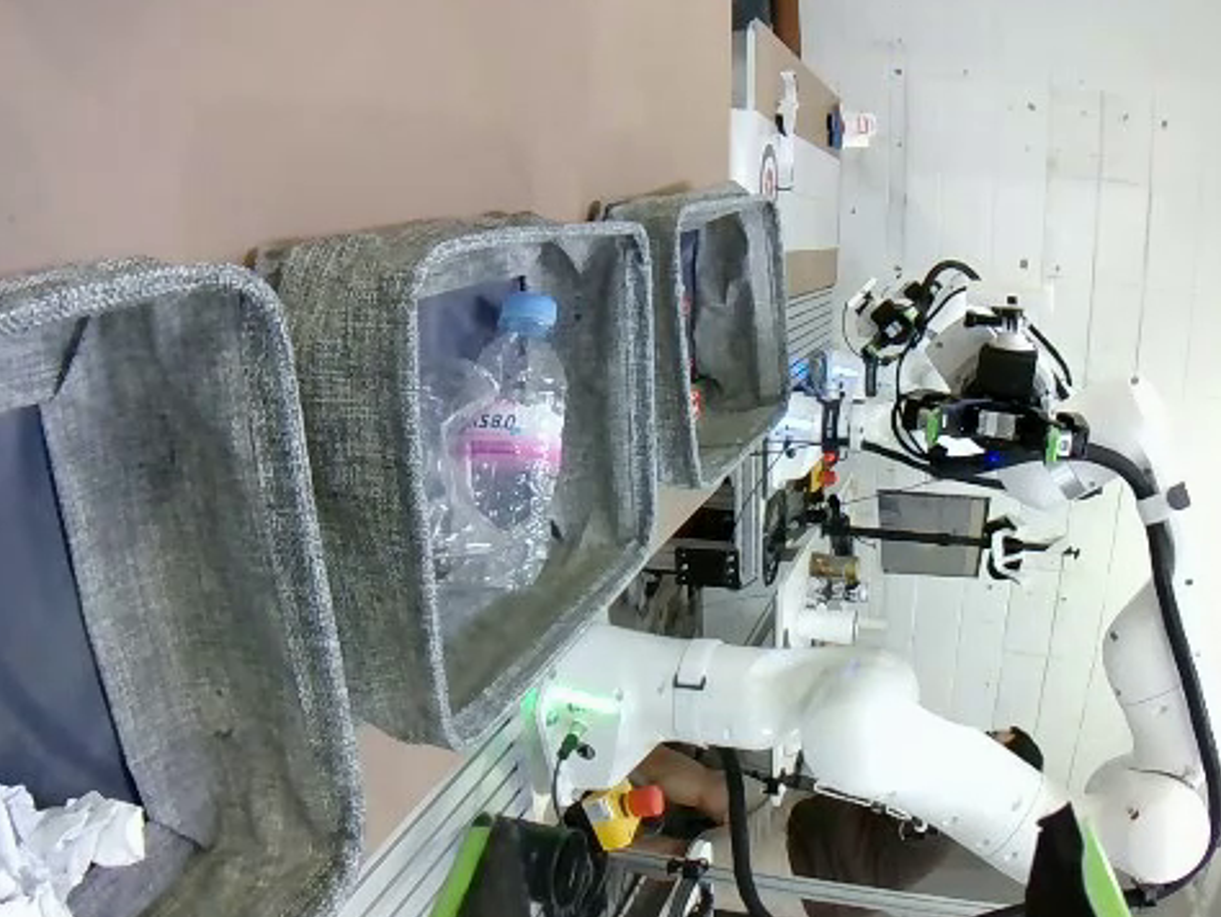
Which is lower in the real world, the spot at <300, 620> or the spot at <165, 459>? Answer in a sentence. It's the spot at <165, 459>.
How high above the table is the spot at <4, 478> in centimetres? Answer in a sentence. It's 0.0 centimetres up.
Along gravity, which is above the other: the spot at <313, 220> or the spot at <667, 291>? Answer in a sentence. The spot at <667, 291> is higher.
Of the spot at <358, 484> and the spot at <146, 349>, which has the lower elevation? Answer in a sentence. It's the spot at <146, 349>.
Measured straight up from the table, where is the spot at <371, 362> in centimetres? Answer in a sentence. It's 6.4 centimetres up.
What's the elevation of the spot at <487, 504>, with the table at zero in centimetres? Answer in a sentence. Its height is 4.0 centimetres.
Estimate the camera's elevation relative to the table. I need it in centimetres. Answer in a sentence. The camera is at 27.6 centimetres.
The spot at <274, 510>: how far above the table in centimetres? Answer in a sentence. Its height is 7.4 centimetres.
